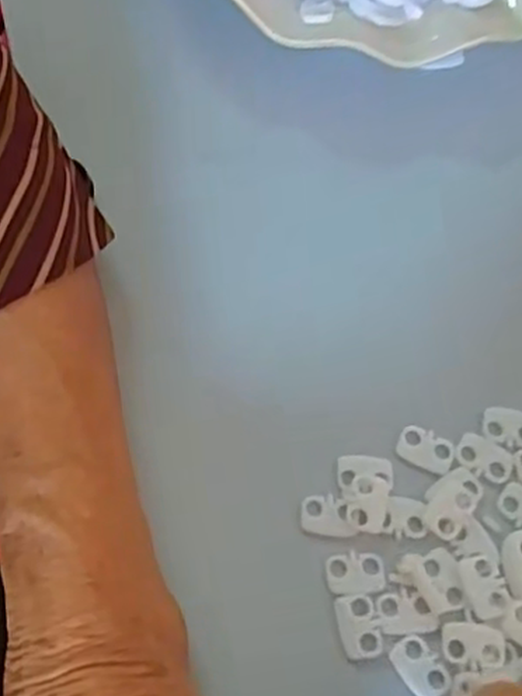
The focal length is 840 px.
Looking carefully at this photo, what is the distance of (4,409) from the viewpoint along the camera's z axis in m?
0.227

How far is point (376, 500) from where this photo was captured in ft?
0.892

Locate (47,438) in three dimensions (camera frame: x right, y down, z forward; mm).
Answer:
(-60, 25, 227)

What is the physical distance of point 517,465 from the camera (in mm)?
286

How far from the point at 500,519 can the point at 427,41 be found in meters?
0.173

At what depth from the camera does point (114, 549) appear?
0.224 meters

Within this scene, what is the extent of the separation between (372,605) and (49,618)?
102mm

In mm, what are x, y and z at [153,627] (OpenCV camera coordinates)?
(-29, 75, 224)

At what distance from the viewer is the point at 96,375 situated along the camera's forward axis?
247 millimetres

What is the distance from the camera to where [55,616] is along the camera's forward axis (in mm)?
210

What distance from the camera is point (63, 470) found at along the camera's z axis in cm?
22.4

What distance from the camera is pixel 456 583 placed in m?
0.269

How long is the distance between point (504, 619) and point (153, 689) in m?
0.111

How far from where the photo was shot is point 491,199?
12.46 inches

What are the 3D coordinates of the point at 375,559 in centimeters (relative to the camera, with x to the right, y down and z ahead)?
(3.4, 6.5, 26.8)
